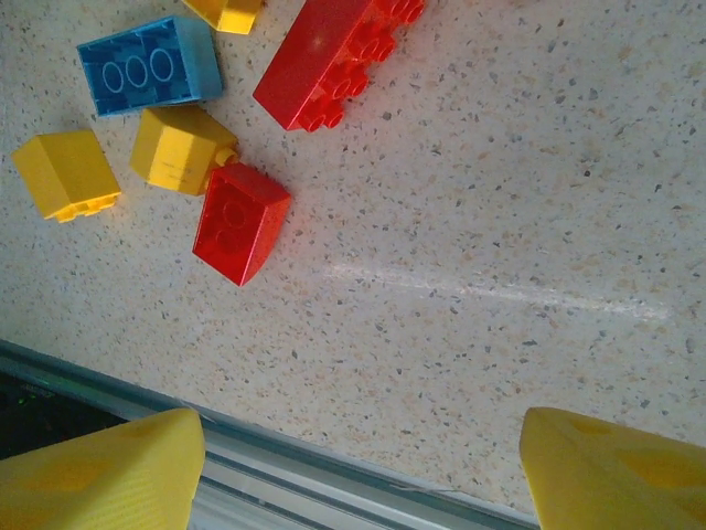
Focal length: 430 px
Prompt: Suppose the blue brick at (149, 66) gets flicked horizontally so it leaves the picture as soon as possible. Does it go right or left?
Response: left

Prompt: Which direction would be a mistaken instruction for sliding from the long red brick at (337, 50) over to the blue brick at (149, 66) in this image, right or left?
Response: right

